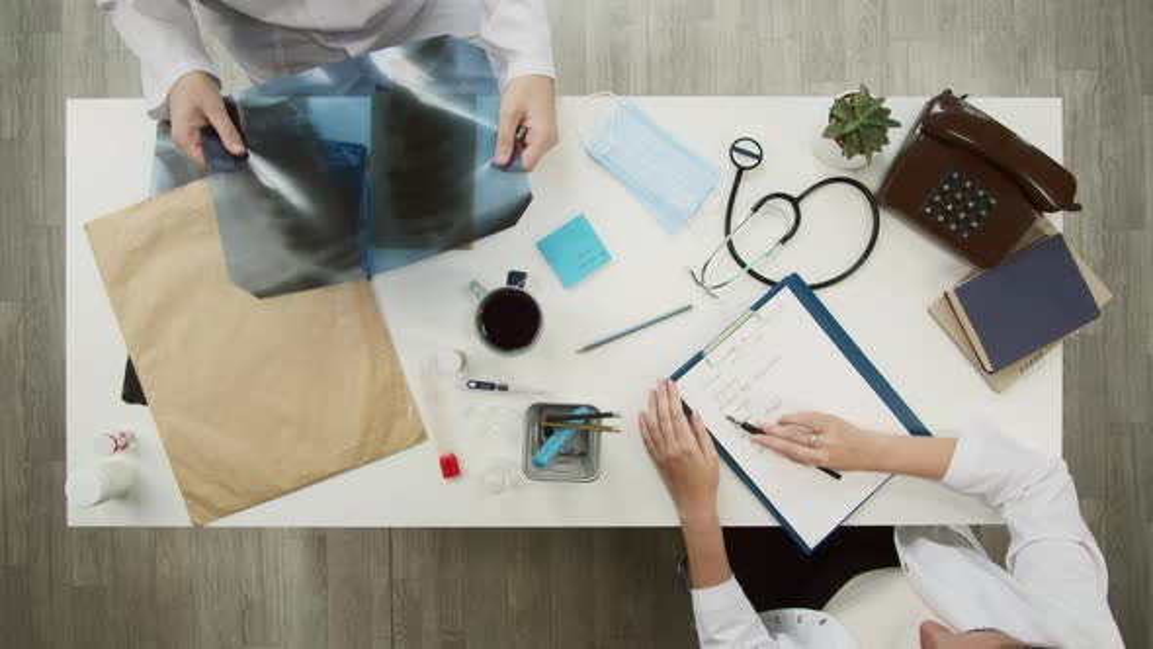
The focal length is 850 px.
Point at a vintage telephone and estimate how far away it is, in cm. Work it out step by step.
Pixel: (974, 180)
Endpoints: (899, 151), (1079, 210)
Apparent size = √((1079 − 899)² + (210 − 151)²) = 189 px
Actual size ≈ 26.0 cm
Distance from the camera = focal length × actual size ÷ apparent size = 850 × 26.0 ÷ 189 = 116.9 cm
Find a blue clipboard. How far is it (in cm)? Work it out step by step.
Pixel: (849, 356)
Endpoints: (796, 274), (819, 544)
Apparent size = √((819 − 796)² + (544 − 274)²) = 271 px
Actual size ≈ 38.6 cm
Distance from the camera = focal length × actual size ÷ apparent size = 850 × 38.6 ÷ 271 = 121.1 cm
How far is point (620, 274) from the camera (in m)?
1.245
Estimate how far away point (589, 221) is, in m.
1.243
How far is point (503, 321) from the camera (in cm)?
116.8
